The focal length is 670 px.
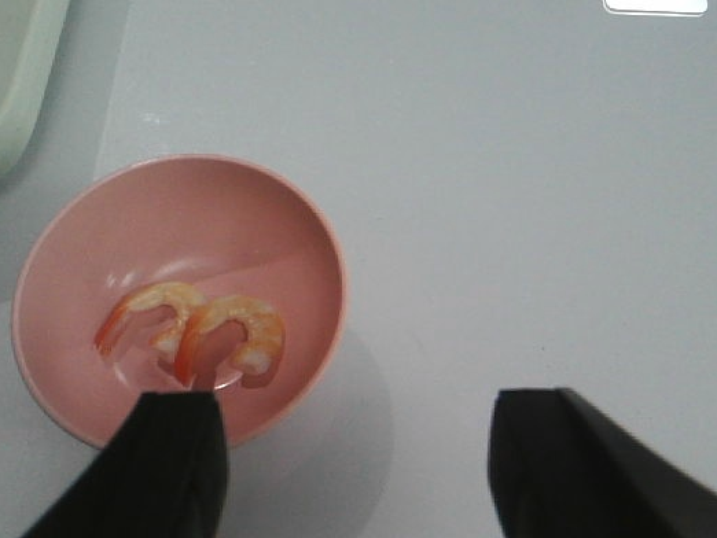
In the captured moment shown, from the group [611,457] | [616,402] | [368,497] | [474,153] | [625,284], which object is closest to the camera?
[611,457]

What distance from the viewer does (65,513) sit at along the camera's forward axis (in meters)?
0.077

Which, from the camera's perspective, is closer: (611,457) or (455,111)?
(611,457)

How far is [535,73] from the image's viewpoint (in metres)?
0.411

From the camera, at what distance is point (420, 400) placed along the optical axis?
324 millimetres

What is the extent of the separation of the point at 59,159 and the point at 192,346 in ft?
0.476

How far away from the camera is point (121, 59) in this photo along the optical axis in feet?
1.314

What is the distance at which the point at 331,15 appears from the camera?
1.390 ft

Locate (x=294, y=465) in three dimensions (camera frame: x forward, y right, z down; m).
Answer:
(0.309, -0.029, 0.089)

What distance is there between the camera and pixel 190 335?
0.307m

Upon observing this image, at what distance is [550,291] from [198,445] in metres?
0.287

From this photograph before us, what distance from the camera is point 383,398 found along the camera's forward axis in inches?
12.71

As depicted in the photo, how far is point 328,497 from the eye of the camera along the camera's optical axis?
0.304 m

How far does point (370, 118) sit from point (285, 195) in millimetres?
108

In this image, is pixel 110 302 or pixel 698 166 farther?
pixel 698 166

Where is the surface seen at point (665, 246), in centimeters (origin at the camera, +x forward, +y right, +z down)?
(36.5, 16.3, -1.2)

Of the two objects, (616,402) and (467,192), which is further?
(467,192)

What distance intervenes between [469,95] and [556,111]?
0.052 meters

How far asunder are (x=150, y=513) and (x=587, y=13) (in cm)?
43.8

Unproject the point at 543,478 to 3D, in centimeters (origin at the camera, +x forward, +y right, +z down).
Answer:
(9.0, 2.4, 2.7)

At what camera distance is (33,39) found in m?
0.330

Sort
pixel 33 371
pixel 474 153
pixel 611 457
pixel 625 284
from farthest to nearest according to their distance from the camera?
pixel 474 153 > pixel 625 284 > pixel 33 371 > pixel 611 457

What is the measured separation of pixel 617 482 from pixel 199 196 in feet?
0.867
